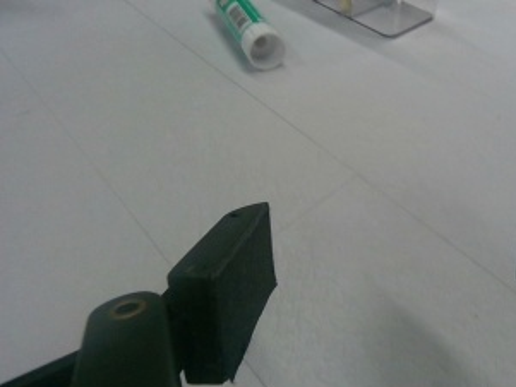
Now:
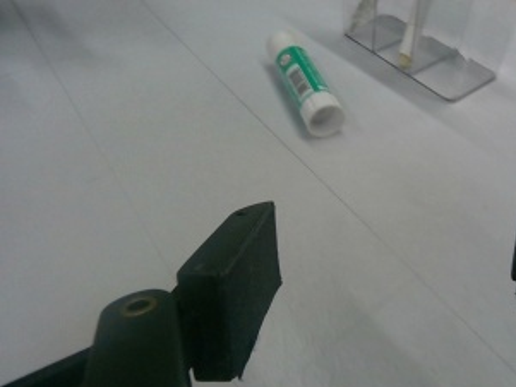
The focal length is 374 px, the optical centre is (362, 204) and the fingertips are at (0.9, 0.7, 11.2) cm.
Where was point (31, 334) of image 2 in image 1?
out of view
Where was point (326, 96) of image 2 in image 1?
[265, 26]
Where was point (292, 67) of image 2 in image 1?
[231, 5]
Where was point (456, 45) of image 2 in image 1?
out of view
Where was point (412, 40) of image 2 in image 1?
out of view
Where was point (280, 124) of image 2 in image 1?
[223, 60]
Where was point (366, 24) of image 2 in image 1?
out of view
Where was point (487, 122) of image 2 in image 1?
[426, 54]
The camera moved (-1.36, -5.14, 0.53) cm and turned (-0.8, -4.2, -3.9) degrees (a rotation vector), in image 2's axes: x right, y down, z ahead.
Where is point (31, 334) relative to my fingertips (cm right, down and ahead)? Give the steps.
Same point in image 1: out of view, so can't triangulate
Estimated depth: about 16.0 cm
Right of the camera = (x - centre x) * depth / focal length = (31 - 362) * 16.0 / 374 = -14.2 cm
Down from the camera = (y - centre y) * depth / focal length = (334 - 204) * 16.0 / 374 = 5.6 cm
From the fingertips = (right, down, depth) - fingertips = (-14.2, 5.6, 16.0) - (0.9, 0.7, 11.2) = (-15.1, 4.9, 4.8) cm
Between the fingers? no
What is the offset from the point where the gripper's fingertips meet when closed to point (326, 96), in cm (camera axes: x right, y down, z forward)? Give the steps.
Same point in image 1: (265, 26)
Lens distortion: small
Corrected for the turn = (265, 26) rotated by (0.8, 4.2, 3.9) degrees = (306, 17)
Shift in y = 17 - 96 = -79 px
Pixels from centre = 17 - 204 = -187 px
Depth = (focal length * move down - pixels from centre * move ahead) / shift = (374 * (-5.14) - (-187) * 0.53) / (-79) = (-1922.36 - (-99.11)) / (-79) = -1823.25 / (-79) = 23.1 cm
Right of the camera = (x - centre x) * depth / focal length = (326 - 362) * 23.1 / 374 = -2.2 cm
Down from the camera = (y - centre y) * depth / focal length = (96 - 204) * 23.1 / 374 = -6.7 cm
From the fingertips = (right, down, depth) - fingertips = (-2.2, -6.7, 23.1) - (0.9, 0.7, 11.2) = (-3.1, -7.4, 11.9) cm
Between the fingers? no
